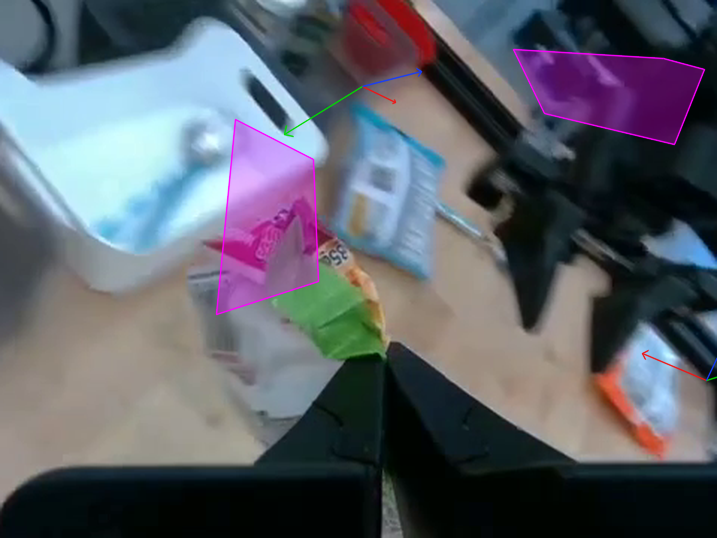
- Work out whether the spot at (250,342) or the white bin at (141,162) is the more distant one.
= white bin at (141,162)
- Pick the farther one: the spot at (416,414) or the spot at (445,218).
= spot at (445,218)
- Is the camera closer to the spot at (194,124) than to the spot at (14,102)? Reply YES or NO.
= NO
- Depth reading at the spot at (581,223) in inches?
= 11.7
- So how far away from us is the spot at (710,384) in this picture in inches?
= 27.5
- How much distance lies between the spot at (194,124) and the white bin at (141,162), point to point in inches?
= 2.3
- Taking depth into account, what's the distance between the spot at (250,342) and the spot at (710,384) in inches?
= 31.3
